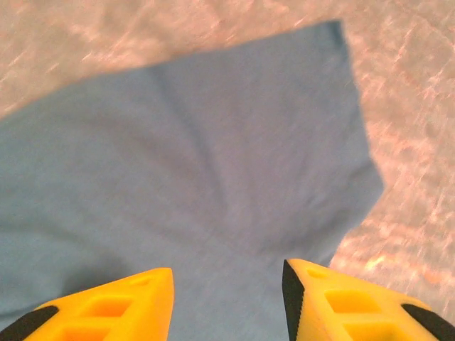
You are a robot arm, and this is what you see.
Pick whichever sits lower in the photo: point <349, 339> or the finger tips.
Point <349, 339> is lower in the photo.
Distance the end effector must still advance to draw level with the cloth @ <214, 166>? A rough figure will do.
The cloth @ <214, 166>: 0.12 m.
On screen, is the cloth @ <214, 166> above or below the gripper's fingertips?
In the camera image, the cloth @ <214, 166> is above the gripper's fingertips.
